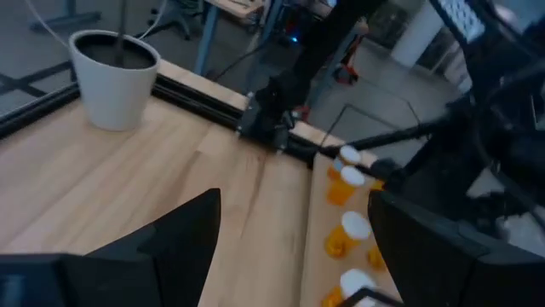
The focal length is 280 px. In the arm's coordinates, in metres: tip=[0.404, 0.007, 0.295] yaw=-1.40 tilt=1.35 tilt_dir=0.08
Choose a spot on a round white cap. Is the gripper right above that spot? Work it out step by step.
Round white cap: at (352, 176)
Where the gripper would land: below the image
Error right in the image ≈ 0.217 m
Error up in the image ≈ 0.326 m
Image right, in the arm's axes = (cos(yaw), sin(yaw)) = (cos(-1.40), sin(-1.40)) = (0.170, -0.985)
Image up, in the arm's axes = (-sin(yaw), cos(yaw)) = (0.985, 0.170)
Move = error right * image right + error up * image up = 0.217 * (0.170, -0.985) + 0.326 * (0.985, 0.170) = (0.358, -0.158) m
Goal = tip + move = (0.404, 0.007) + (0.358, -0.158) = (0.762, -0.151) m
Distance to move = sqrt(0.358^2 + (-0.158)^2) = 0.391 m
Lined up (within 0.02 m)? 0.391 >= 0.02, so no
